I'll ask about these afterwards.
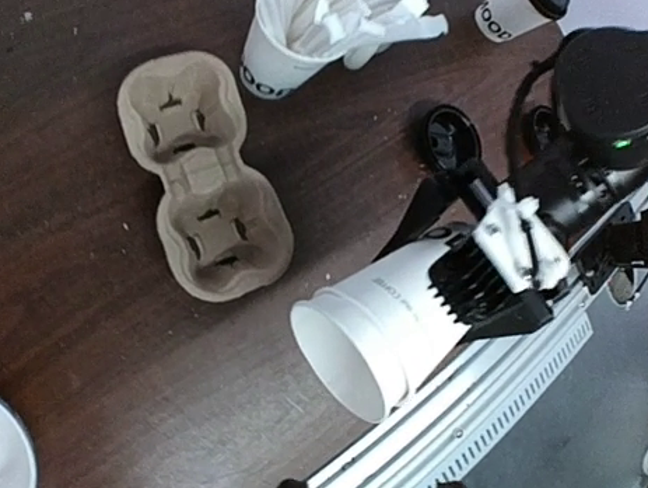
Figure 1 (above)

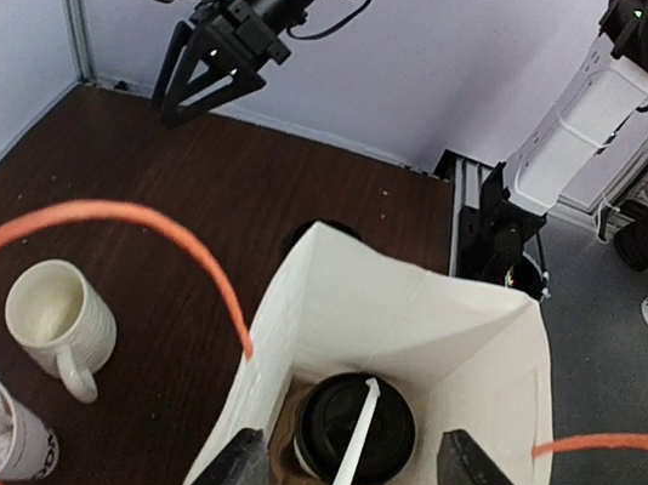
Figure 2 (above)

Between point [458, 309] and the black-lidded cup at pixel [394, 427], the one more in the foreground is point [458, 309].
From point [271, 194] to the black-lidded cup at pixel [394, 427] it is 35.9 centimeters.
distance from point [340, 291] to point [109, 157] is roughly 49.0 centimeters
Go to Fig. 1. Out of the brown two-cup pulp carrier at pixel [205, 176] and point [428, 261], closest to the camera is point [428, 261].
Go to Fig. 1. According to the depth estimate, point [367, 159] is 48.9 centimeters from the camera.
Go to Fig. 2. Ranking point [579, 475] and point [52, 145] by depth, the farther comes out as point [52, 145].
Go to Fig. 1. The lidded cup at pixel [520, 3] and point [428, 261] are 43.7 centimeters apart.
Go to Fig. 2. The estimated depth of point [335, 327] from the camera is 24.3 centimeters.
